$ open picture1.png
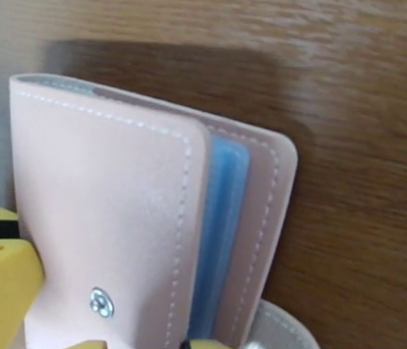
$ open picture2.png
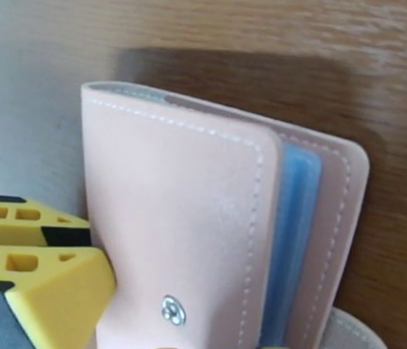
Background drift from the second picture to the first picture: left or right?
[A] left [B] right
[A] left
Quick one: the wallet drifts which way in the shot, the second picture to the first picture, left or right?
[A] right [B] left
[B] left
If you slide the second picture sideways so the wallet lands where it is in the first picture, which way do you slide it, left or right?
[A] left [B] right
[A] left
